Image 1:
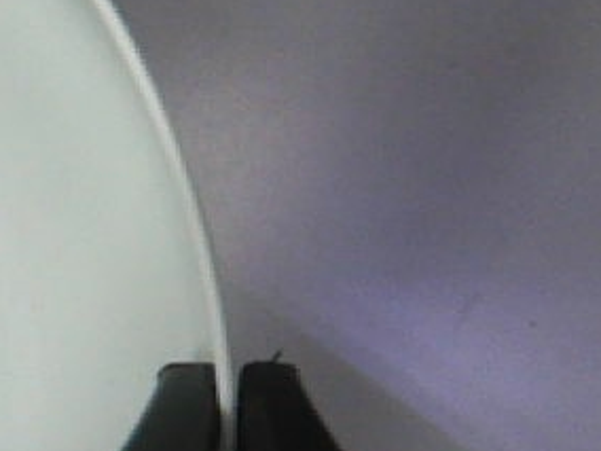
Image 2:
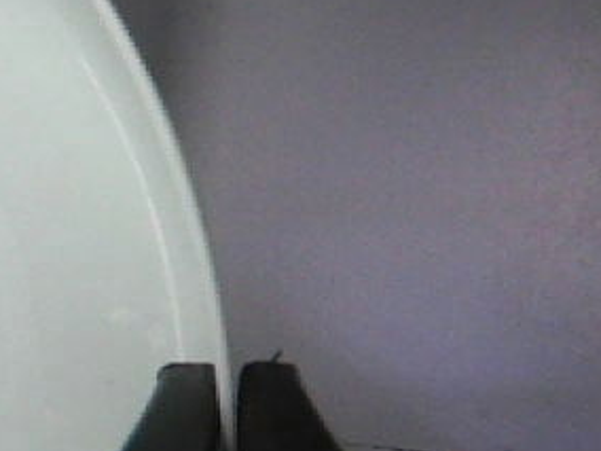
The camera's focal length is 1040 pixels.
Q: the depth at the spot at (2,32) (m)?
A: 0.140 metres
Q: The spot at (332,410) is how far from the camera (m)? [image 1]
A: 1.131 metres
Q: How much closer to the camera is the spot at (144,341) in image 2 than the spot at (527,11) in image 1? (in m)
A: 1.047 metres
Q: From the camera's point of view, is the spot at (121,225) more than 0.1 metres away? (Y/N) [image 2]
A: Y
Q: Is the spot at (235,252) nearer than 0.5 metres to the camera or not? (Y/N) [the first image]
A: N
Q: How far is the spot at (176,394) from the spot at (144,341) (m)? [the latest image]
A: 0.031 metres
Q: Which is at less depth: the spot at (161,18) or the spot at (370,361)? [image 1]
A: the spot at (370,361)
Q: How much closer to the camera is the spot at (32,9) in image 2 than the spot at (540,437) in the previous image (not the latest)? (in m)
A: 0.935 metres
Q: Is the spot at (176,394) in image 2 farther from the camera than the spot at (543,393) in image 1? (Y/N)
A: N
